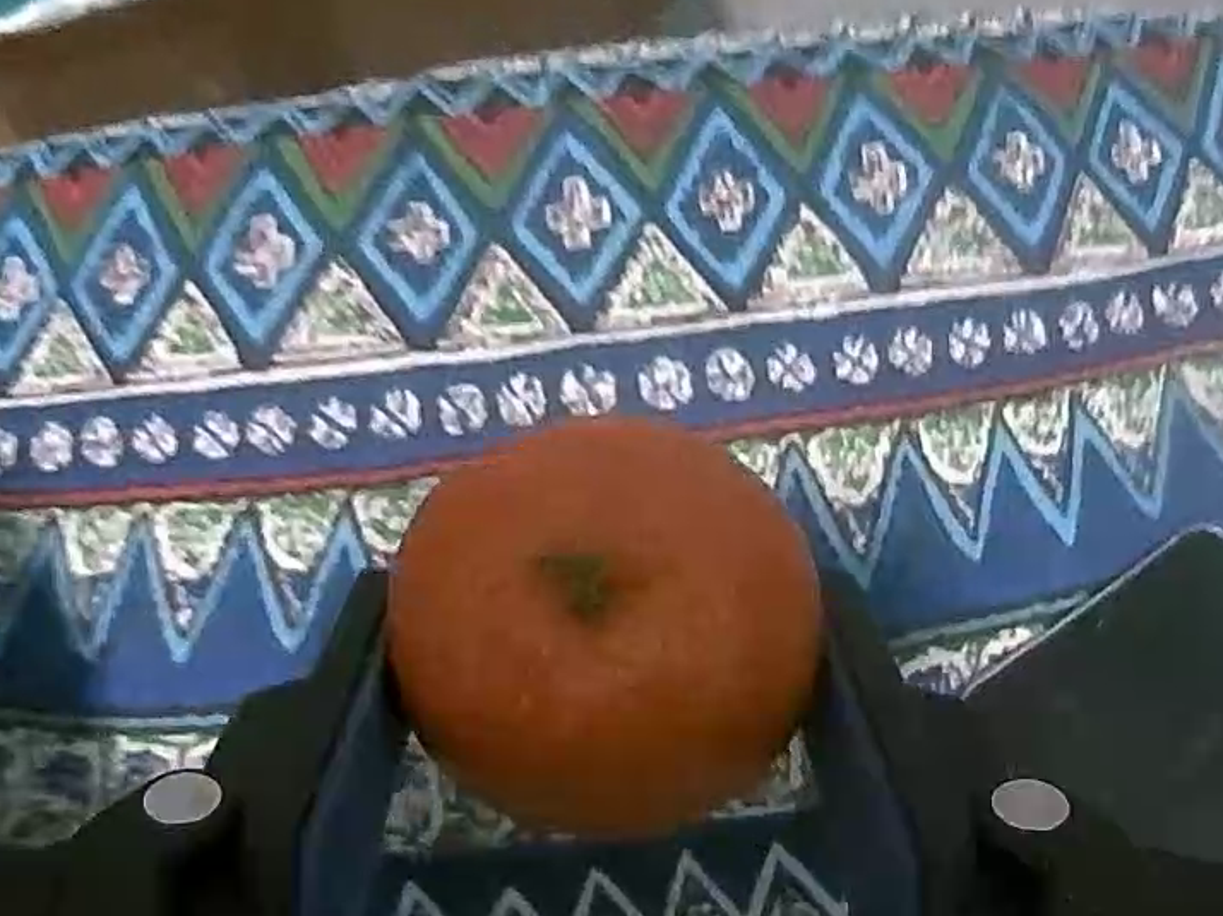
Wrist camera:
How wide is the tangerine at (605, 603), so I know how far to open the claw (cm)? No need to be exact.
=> 4 centimetres
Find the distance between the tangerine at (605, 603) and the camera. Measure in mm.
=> 91 millimetres
